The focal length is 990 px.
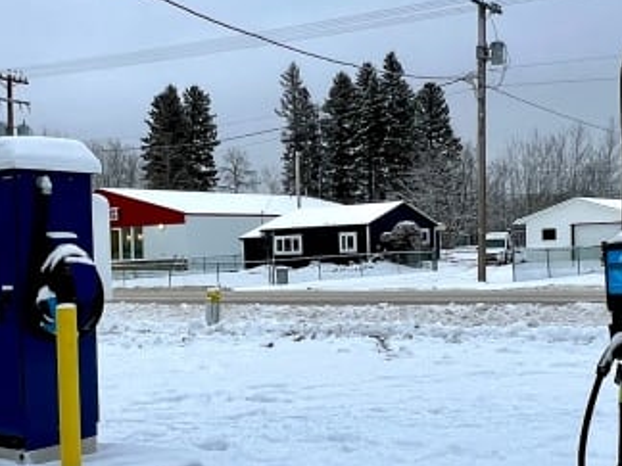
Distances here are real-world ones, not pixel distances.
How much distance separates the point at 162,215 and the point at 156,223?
2.09 ft

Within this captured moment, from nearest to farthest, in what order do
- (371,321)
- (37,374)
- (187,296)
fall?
(37,374), (371,321), (187,296)

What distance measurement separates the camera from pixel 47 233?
632 cm

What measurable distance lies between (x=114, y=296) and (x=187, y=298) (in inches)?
121

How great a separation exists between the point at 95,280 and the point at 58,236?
1.23 feet

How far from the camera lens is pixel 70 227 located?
6.54 meters

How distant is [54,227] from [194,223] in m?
51.2

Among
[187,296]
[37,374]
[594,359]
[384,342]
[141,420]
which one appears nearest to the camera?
[37,374]

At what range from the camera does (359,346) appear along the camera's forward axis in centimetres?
1339

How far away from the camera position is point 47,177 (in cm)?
634

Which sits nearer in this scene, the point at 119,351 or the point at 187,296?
the point at 119,351

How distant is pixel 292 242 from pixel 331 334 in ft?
130

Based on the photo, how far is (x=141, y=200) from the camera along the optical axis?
5708cm

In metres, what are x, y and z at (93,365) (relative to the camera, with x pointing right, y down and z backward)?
(-1.51, 0.92, -6.72)

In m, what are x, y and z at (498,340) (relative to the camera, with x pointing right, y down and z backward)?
(2.50, 1.47, -13.69)

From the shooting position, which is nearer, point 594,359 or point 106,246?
point 106,246

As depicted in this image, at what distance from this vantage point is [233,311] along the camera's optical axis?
76.2 ft

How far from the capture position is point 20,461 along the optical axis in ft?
20.6

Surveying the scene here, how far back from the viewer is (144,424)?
26.9 feet

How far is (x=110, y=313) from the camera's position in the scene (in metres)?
24.1

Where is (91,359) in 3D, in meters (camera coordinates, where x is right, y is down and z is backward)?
(-1.51, 0.87, -6.67)

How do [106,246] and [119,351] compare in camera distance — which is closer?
[106,246]

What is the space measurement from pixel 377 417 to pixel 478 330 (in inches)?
270
